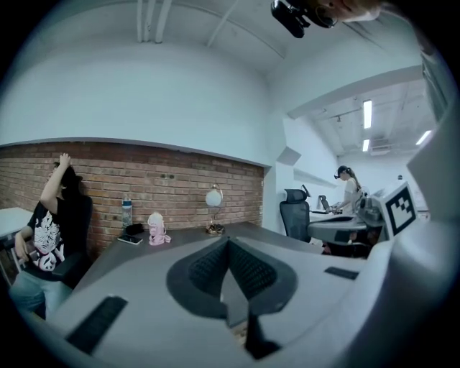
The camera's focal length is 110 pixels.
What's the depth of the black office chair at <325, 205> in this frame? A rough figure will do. 2305 millimeters from the camera.
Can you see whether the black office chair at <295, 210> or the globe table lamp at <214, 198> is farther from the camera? The black office chair, by depth.
